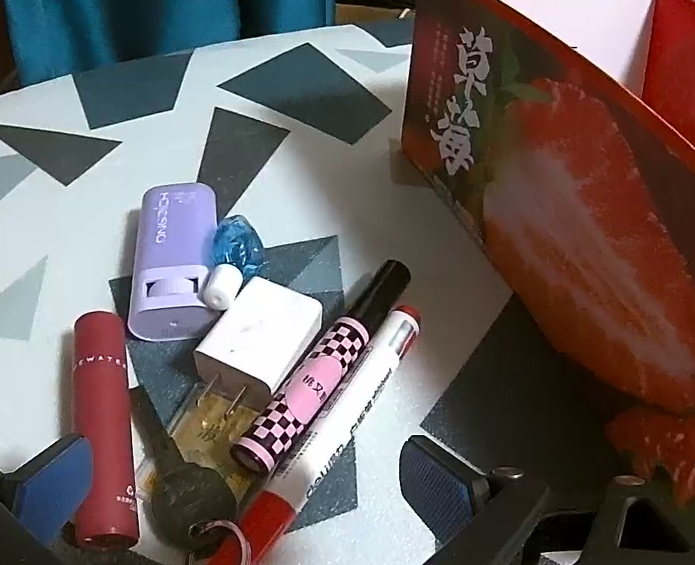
Which is closer to the camera if you compare pixel <327, 274> and pixel <182, 1>?
Answer:
Pixel <327, 274>.
Could you tell me how far apart pixel <564, 323> and pixel <514, 119> really are?
Answer:
9.3 cm.
What's the 3D distance pixel <327, 274> to pixel <84, 419>?
Answer:
13.6 cm.
Does pixel <84, 419> or pixel <564, 323> sit farther from the camera?
Answer:
Pixel <564, 323>.
